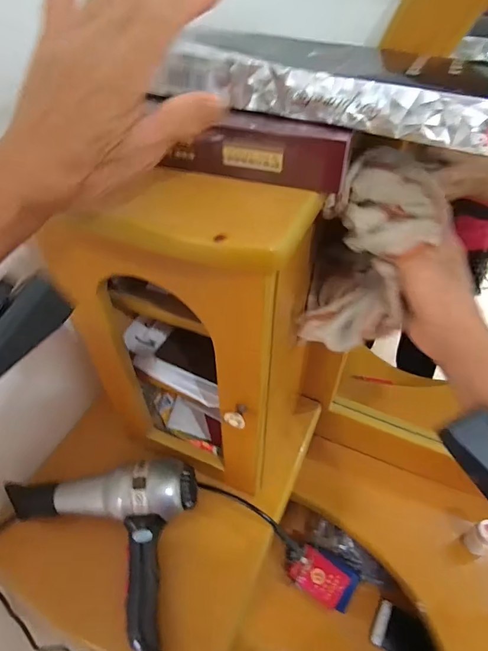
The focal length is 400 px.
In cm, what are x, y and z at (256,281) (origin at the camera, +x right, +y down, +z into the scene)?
(0.9, -3.1, 28.7)

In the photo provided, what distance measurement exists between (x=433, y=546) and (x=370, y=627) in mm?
179

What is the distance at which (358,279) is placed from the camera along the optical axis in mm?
388

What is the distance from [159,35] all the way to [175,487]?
0.50 meters

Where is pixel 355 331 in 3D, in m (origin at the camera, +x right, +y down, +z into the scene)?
(0.098, 0.005, 0.353)

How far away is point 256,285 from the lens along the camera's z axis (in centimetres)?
28.9

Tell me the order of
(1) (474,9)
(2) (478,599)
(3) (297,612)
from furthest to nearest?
(3) (297,612)
(2) (478,599)
(1) (474,9)

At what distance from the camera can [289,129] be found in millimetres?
290

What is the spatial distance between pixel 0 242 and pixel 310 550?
73.6cm

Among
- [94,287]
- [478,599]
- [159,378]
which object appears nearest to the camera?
[94,287]

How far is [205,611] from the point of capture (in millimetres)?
504

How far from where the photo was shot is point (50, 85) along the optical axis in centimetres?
21.8

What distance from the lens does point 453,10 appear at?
0.30 metres

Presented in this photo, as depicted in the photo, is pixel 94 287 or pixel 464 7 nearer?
pixel 464 7

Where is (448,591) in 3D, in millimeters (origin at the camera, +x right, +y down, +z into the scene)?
(318, 414, 625)

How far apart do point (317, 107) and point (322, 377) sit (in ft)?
1.46

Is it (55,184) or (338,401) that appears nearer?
(55,184)

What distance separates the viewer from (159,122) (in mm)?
228

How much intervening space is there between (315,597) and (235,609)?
0.26m

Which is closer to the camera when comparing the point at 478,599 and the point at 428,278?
the point at 428,278

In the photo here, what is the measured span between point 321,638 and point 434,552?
25.3 centimetres

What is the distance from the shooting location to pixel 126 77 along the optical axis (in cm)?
21.7

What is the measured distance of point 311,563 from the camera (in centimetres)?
71.8
